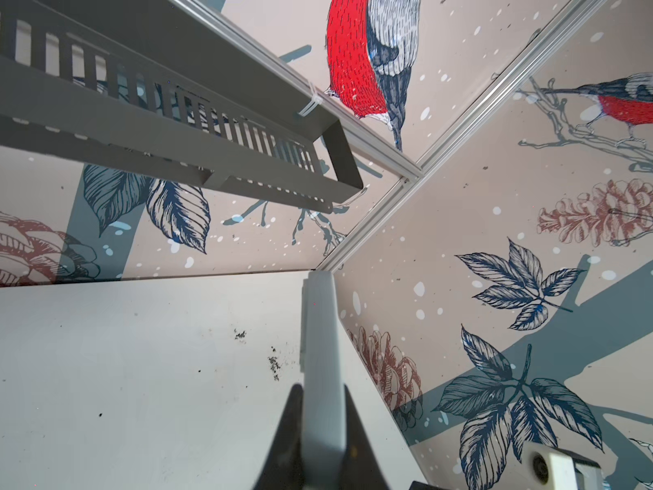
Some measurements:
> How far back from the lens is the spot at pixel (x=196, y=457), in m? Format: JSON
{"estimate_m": 0.393}
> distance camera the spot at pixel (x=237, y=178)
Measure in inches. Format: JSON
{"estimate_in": 10.5}
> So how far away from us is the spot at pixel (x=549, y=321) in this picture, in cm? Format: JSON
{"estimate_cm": 57.0}
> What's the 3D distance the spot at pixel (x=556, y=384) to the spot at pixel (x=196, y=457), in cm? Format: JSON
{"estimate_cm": 66.1}
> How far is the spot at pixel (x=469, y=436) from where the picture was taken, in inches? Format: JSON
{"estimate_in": 26.0}
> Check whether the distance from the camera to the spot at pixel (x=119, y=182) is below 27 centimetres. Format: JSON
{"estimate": false}
